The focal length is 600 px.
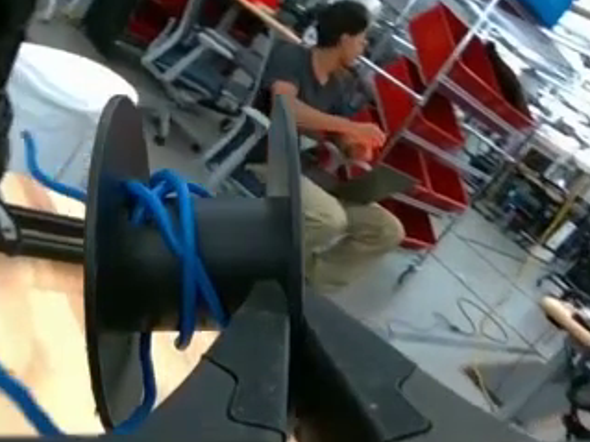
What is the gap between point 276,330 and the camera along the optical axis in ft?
0.279

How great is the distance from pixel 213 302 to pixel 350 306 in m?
3.229

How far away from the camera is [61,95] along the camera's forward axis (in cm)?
166.7

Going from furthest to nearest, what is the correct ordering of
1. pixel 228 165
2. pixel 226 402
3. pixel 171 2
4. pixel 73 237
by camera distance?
1. pixel 171 2
2. pixel 228 165
3. pixel 73 237
4. pixel 226 402

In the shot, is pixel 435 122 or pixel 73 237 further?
pixel 435 122

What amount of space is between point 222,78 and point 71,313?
10.943ft

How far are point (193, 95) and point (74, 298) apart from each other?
3.261 meters

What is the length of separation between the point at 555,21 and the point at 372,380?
348.8cm

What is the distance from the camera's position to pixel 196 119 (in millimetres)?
4231

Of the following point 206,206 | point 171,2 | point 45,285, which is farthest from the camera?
point 171,2

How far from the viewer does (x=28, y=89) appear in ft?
5.301

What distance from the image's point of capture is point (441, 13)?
3.157 metres

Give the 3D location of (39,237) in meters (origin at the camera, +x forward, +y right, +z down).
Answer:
(0.682, -0.304, 0.020)

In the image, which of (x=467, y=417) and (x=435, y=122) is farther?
(x=435, y=122)

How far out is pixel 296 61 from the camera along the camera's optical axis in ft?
8.086

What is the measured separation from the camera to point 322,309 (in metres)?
0.095

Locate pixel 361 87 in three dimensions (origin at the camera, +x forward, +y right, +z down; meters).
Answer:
(3.380, 0.361, -0.745)

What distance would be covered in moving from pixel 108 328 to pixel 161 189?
0.103 ft

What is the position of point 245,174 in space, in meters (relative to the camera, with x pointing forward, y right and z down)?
(2.404, -0.208, -0.187)

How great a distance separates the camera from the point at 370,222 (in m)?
2.415

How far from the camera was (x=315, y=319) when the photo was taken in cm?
9.1

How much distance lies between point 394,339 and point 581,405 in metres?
0.990
